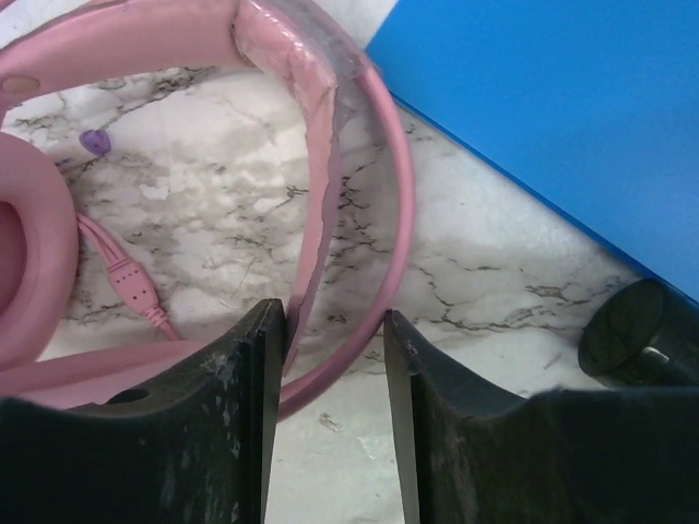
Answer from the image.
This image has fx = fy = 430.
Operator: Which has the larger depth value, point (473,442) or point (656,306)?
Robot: Point (656,306)
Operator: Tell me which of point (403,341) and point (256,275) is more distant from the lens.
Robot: Point (256,275)
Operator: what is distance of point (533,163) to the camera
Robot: 16.3 cm
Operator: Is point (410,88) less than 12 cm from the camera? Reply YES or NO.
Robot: NO
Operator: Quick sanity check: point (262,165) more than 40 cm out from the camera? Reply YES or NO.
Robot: NO
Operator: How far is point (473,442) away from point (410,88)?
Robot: 15.6 cm
